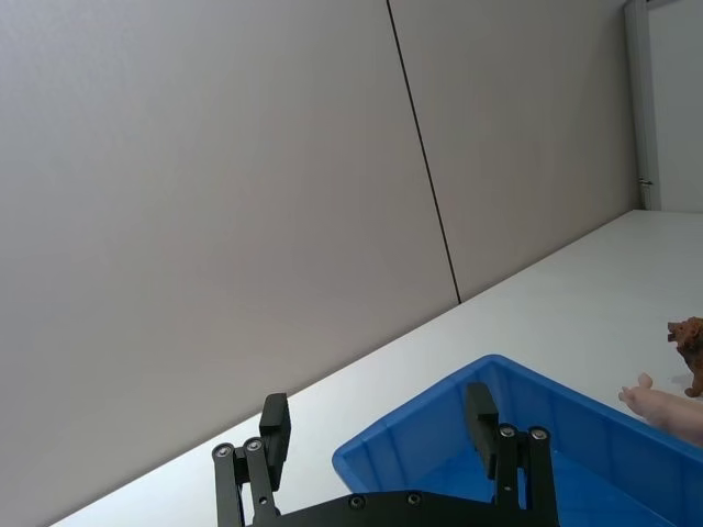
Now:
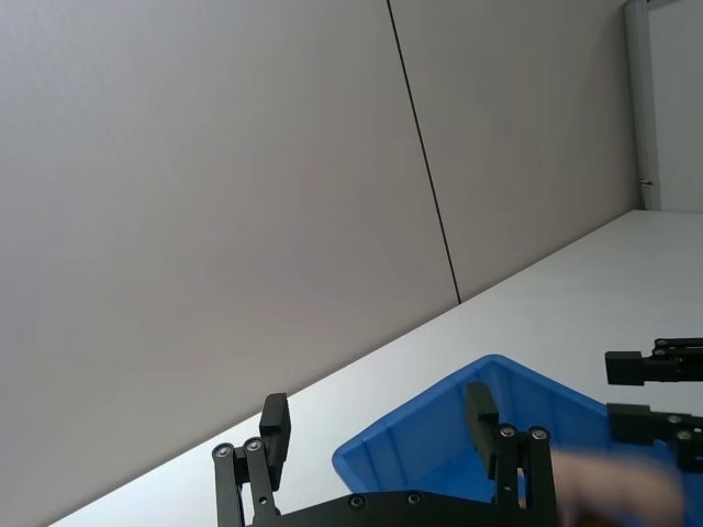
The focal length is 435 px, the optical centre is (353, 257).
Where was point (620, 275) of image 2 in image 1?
[620, 274]
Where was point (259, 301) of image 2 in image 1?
[259, 301]
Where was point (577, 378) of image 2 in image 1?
[577, 378]
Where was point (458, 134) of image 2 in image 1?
[458, 134]
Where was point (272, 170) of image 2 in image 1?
[272, 171]
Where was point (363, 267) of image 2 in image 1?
[362, 267]
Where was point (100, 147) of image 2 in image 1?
[100, 148]
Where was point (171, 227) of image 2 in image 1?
[171, 228]
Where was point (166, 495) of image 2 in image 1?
[166, 495]
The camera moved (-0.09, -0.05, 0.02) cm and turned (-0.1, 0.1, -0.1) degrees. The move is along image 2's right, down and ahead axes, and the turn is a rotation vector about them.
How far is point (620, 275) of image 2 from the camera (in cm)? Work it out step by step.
Match in image 1: (620, 274)
Lens distortion: small
Without the rotation = (620, 274) rotated by (0.1, -0.1, 0.1) degrees = (619, 274)
Shift in x = 619 - 620 = -1 px, too small to triangulate
Depth ~ 60.1 cm
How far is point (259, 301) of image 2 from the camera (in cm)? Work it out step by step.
Match in image 1: (259, 301)
Lens distortion: small
Without the rotation = (259, 301) rotated by (0.1, -0.1, 0.1) degrees = (258, 300)
Shift in x = 258 - 259 = -1 px, too small to triangulate
Depth ~ 51.4 cm
